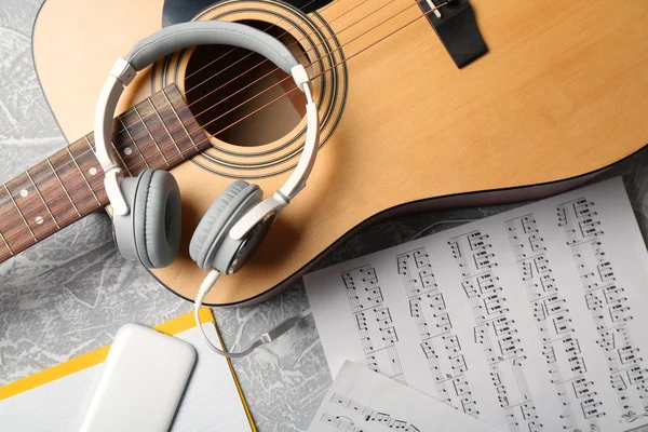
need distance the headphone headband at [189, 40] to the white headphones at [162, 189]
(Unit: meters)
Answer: It comes to 0.125 m.
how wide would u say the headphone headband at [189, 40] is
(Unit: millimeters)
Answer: My estimate is 164 mm.
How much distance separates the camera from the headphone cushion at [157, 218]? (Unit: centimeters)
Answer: Around 67.6 cm.
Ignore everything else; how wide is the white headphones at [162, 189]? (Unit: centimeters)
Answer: It measures about 15.4 cm.
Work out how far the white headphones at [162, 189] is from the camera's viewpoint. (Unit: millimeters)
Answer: Estimated at 679 mm.
